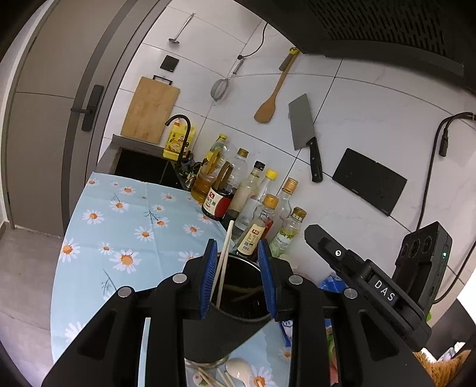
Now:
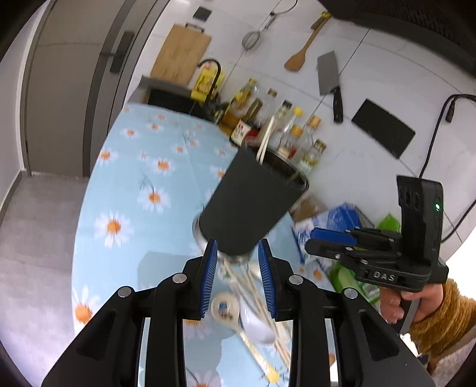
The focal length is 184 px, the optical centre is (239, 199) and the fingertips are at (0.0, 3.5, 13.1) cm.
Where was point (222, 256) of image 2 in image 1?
[197, 365]
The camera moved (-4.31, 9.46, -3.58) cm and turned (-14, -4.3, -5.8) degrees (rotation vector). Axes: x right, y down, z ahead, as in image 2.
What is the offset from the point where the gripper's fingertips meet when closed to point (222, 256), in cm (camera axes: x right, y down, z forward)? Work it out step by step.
Same point in image 1: (197, 365)
Lens distortion: too large to triangulate
Depth ≈ 27.5 cm
Right of the camera ≈ -2.6 cm
Down from the camera ≈ 8.9 cm
Offset = (right, down, depth) - fingertips = (-2.6, 8.9, 27.5) - (0.0, 3.5, 13.1) = (-2.6, 5.4, 14.4) cm
Between the fingers? no
